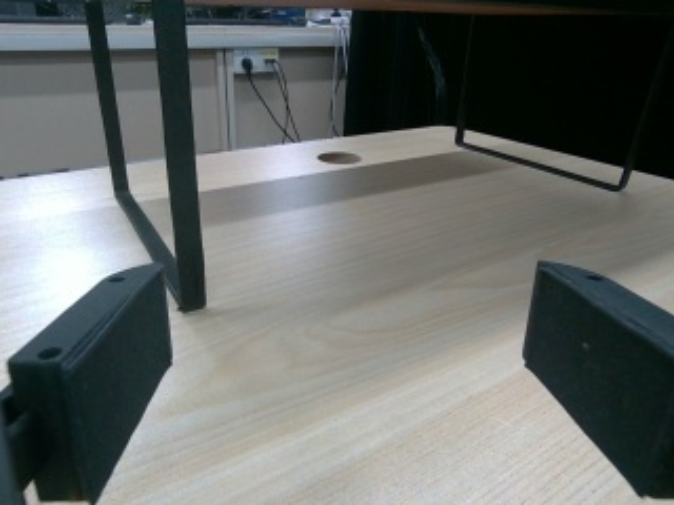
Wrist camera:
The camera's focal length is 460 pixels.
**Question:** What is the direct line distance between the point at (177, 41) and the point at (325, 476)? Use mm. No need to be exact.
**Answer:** around 213 millimetres

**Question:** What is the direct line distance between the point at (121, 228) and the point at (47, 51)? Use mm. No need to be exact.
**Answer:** around 1079 millimetres

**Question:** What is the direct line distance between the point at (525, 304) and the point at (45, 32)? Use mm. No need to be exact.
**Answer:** around 1345 millimetres

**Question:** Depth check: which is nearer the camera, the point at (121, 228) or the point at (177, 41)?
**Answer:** the point at (177, 41)

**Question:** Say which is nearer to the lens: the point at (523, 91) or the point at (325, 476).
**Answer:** the point at (325, 476)

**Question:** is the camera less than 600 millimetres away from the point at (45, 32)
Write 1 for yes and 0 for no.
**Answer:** 0

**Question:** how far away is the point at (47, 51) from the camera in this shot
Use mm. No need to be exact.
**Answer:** around 1151 millimetres

